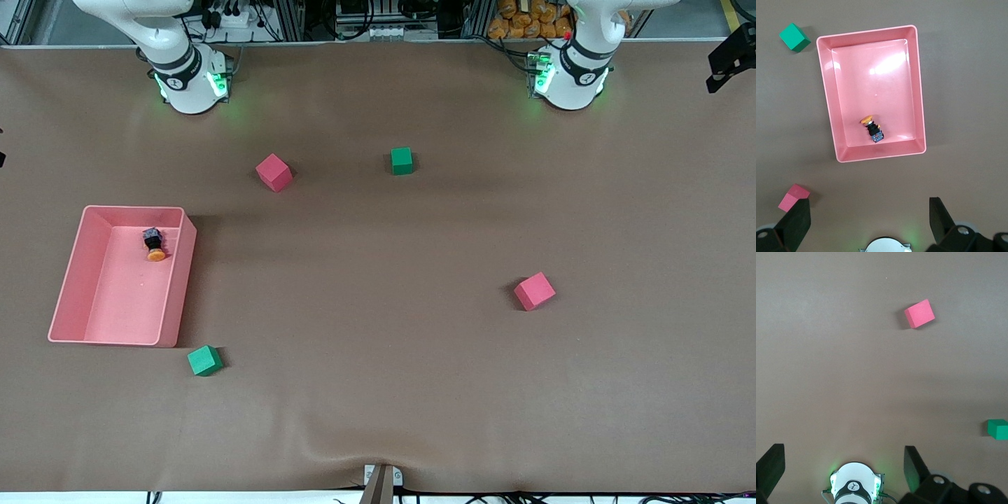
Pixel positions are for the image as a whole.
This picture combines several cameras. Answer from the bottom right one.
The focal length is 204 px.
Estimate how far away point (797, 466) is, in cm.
77.3
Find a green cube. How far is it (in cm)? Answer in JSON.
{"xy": [1000, 429], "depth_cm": 64.3}
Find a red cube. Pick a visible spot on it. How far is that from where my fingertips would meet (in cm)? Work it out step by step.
Where the fingertips would meet: at (844, 457), depth ≈ 16.4 cm
Red cube: at (920, 313), depth ≈ 57.9 cm
Ahead = object depth - fingertip depth = 57.9 - 16.4 = 41.5 cm
Right of the fingertips ≈ 18.9 cm
Down from the fingertips ≈ -25.3 cm
Total distance = √(ahead² + right² + down²) = √(41.5² + 18.9² + (-25.3)²) = 52.1 cm
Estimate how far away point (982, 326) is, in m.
0.627
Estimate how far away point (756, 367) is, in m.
0.698
